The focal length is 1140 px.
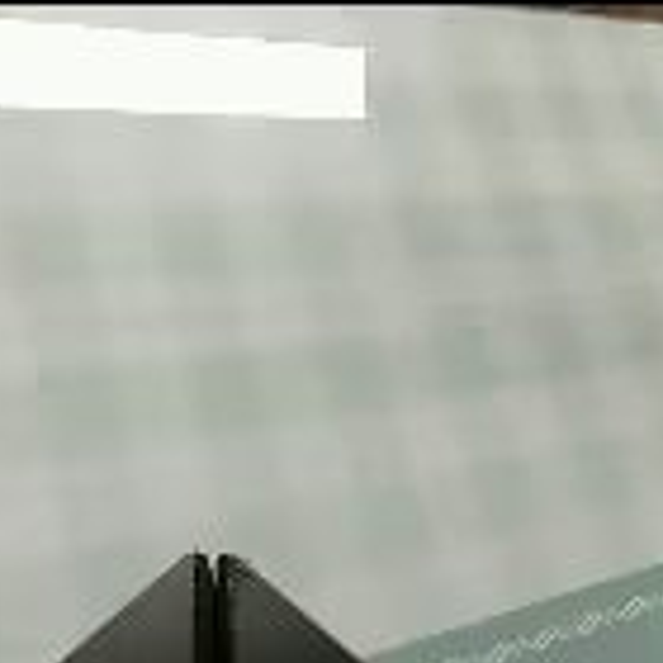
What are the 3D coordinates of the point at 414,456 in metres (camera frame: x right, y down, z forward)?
(0.043, 0.065, 0.595)

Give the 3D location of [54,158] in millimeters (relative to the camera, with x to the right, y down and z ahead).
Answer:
(-132, -83, 541)

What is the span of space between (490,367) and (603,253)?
0.137m

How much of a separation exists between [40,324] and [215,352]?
0.291 feet

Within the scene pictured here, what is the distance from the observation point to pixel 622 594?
63.9cm

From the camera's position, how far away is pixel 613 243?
0.742m

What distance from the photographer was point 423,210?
0.663 metres

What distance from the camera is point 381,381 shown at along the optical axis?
601 mm

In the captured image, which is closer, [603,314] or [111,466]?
[111,466]

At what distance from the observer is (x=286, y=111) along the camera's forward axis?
2.082 feet

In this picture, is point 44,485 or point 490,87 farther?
point 490,87

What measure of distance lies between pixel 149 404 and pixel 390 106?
0.848 ft

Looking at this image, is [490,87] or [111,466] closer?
[111,466]

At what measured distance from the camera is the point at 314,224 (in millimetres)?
615

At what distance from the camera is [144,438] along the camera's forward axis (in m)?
0.513

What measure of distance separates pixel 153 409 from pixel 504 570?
0.210 m

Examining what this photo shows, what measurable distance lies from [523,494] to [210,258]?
214mm

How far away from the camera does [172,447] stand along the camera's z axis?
520 millimetres

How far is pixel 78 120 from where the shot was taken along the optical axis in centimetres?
55.3

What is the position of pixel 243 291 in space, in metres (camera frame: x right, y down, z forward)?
(-0.044, -0.020, 0.574)

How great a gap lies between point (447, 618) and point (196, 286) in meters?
0.208
